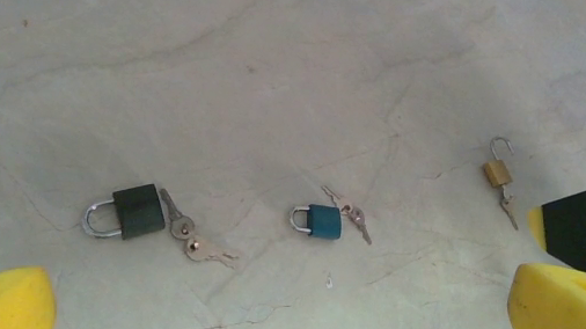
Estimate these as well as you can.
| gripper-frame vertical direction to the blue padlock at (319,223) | down |
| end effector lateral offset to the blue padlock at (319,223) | right by 32 mm |
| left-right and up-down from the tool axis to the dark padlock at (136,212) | left by 92 mm and down by 113 mm |
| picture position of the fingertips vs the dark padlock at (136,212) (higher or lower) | lower |
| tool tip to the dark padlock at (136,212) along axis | 172 mm |
